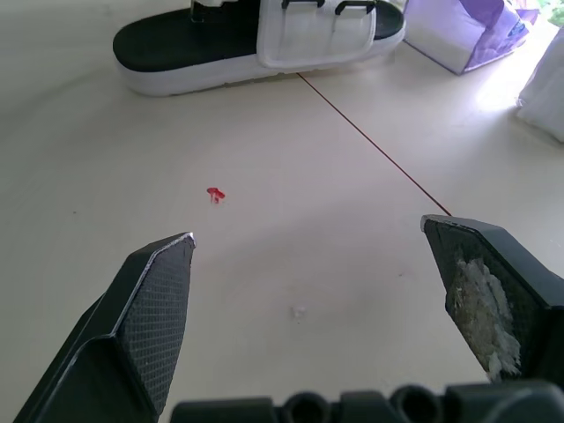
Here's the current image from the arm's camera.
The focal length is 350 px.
1. Am I right that the point at <183, 256> is closer to the camera than the point at <259, 48>, or not? Write 1 for yes and 0 for no.
1
2. The point at <414, 194> vs the point at <152, 365>, which is nearer the lens?
The point at <152, 365>, by the look of it.
3. Give me the depth of the point at <360, 143>.
It's about 271mm away.
4. Let me know the depth of the point at <409, 193>.
Roughly 244mm.
5. Are the camera and the point at <552, 80> separated by more than 700mm? Write 1 for yes and 0 for no.
0
